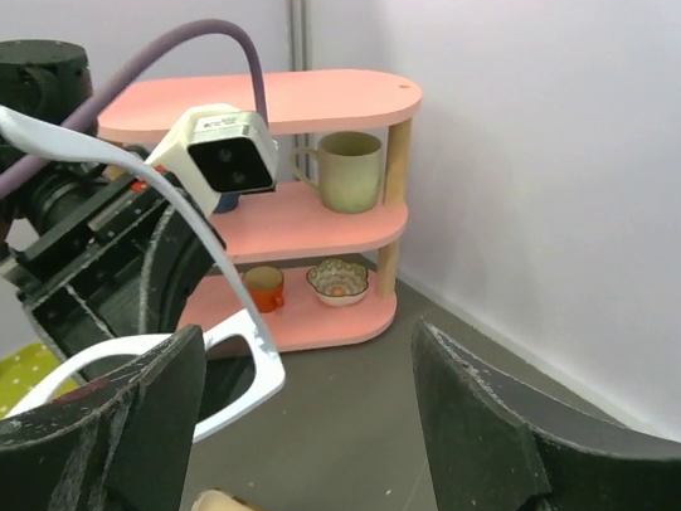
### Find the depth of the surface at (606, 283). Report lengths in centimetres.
Roughly 64.4 centimetres

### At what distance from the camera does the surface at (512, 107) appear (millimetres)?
Roughly 654 millimetres

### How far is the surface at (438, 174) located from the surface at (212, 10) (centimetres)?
Roughly 43.4 centimetres

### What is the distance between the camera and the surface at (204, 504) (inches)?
Roughly 20.2 inches

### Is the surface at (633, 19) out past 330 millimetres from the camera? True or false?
True

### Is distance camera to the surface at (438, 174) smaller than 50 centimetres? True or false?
False

